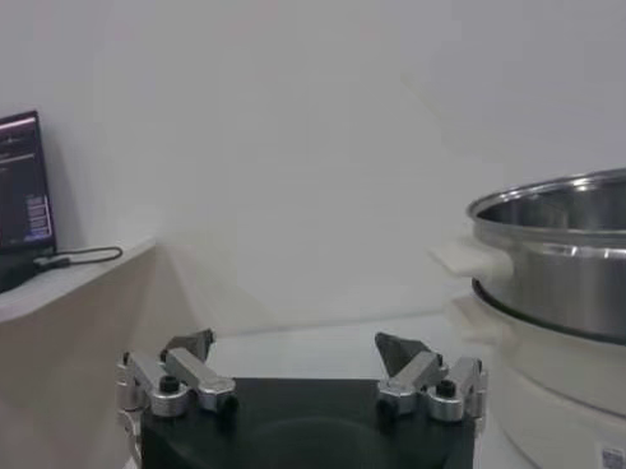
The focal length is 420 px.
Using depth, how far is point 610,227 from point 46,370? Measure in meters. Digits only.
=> 1.00
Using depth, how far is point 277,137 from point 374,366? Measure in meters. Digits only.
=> 0.40
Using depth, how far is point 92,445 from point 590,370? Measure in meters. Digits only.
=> 0.94
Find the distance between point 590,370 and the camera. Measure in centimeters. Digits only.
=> 30
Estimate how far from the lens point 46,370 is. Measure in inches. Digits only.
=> 33
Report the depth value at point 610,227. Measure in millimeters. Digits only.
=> 469
